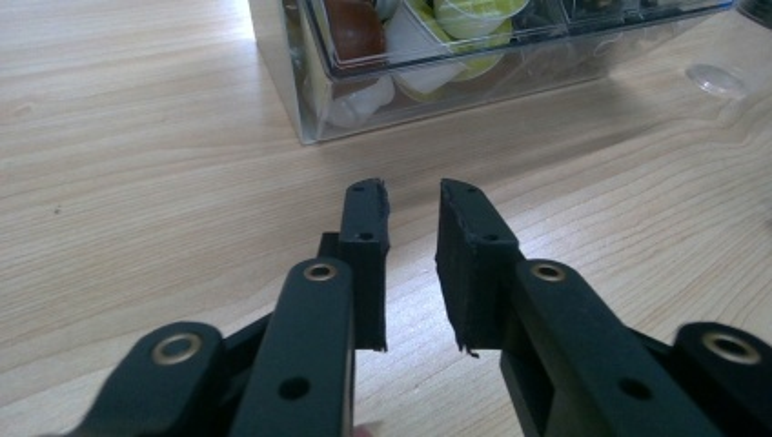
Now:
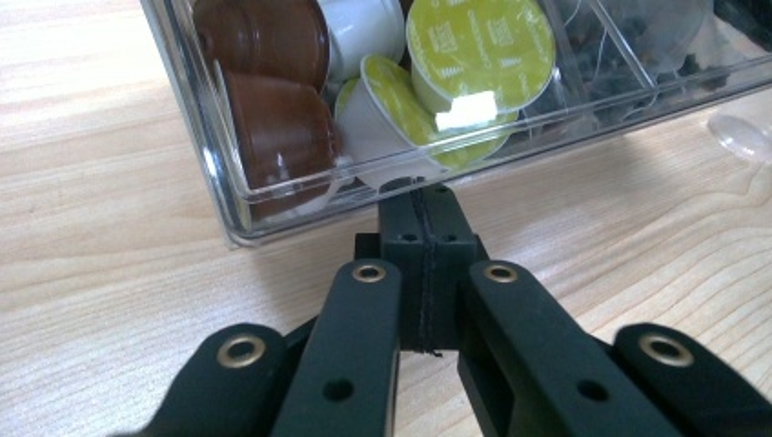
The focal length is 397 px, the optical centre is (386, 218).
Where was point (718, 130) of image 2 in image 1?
[695, 75]
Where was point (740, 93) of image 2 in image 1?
[687, 14]
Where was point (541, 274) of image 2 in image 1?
[538, 170]
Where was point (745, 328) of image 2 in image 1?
[704, 207]
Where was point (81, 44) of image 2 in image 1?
[182, 18]
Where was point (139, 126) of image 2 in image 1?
[230, 70]
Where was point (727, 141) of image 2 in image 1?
[703, 83]
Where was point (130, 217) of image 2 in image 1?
[230, 125]
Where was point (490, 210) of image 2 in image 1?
[497, 126]
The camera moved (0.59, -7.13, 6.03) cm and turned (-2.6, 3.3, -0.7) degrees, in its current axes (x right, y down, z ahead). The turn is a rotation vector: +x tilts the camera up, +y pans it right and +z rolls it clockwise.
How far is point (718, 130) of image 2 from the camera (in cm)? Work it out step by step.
Same point in image 1: (695, 75)
Lens distortion: small
Without the rotation = (695, 75) rotated by (2.6, -3.3, 0.7) degrees = (666, 64)
Shift in y = 64 - 130 = -66 px
Pixels from centre = 64 - 218 = -154 px
Depth = (focal length * move down - pixels from centre * move ahead) / shift = (397 * (-7.13) - (-154) * 6.03) / (-66) = (-2830.61 - (-928.62)) / (-66) = -1901.99 / (-66) = 28.8 cm
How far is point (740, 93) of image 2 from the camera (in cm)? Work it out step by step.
Same point in image 1: (687, 14)
Lens distortion: small
Without the rotation = (687, 14) rotated by (2.6, -3.3, 0.7) degrees = (662, 3)
Shift in y = 3 - 93 = -90 px
Pixels from centre = 3 - 218 = -215 px
Depth = (focal length * move down - pixels from centre * move ahead) / shift = (397 * (-7.13) - (-215) * 6.03) / (-90) = (-2830.61 - (-1296.45)) / (-90) = -1534.16 / (-90) = 17.0 cm
